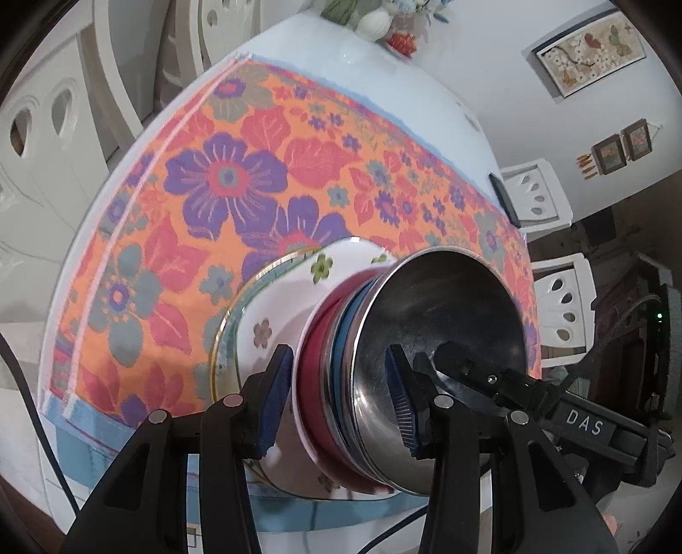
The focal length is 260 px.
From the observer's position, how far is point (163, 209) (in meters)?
0.17

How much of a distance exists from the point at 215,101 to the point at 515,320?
34.0 centimetres

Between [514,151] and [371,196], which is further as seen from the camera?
[514,151]

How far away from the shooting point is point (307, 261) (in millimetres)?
167

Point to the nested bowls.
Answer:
[379, 375]

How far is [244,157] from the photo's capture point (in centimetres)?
21.6

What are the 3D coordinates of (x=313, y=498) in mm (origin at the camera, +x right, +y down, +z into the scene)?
(-15, 135, 124)

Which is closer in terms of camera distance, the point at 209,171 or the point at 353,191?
the point at 209,171

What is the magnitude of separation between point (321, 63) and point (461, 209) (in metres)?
0.37

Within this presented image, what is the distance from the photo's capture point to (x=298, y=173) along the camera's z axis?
0.799 feet

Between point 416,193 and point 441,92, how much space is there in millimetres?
689

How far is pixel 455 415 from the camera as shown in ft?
0.22

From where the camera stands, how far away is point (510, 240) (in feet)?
1.64

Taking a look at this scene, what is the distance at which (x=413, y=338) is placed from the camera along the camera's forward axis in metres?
0.15

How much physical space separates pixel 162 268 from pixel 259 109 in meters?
0.21

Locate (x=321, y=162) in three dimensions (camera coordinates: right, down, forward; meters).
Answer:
(-0.018, -0.133, 0.264)

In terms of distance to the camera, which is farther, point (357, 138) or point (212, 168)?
point (357, 138)

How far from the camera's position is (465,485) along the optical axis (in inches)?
1.65
